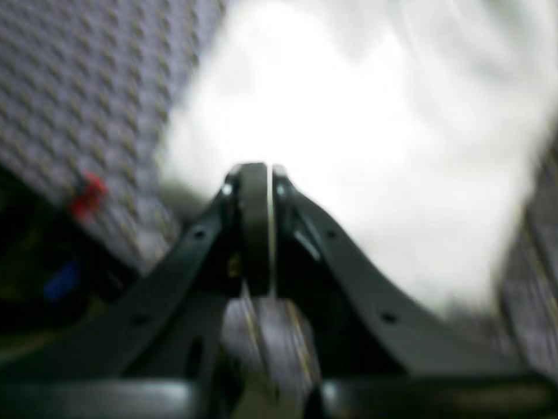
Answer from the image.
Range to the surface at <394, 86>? 224mm
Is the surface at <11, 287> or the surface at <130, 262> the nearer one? the surface at <130, 262>
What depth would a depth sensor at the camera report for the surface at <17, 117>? 291mm
